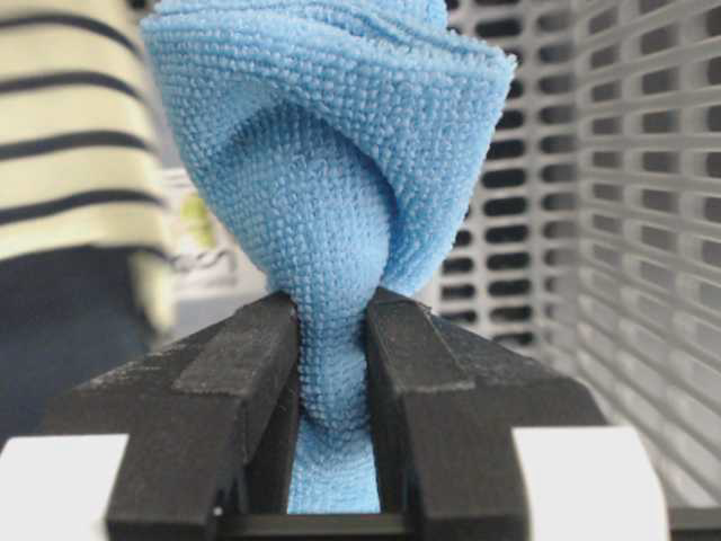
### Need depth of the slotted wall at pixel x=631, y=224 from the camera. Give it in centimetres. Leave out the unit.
29.0

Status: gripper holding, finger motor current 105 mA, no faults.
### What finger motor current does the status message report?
The finger motor current is reported as 105 mA.

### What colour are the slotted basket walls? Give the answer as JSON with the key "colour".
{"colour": "grey"}

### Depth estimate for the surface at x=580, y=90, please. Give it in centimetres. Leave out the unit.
32.0

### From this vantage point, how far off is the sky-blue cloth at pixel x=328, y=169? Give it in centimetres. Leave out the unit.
12.9

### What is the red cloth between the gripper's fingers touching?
The cloth is blue, not red; the fingers are pinching it.

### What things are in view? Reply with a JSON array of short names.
["cloth", "gripper fingers", "slotted basket", "striped fabric", "dark fabric"]

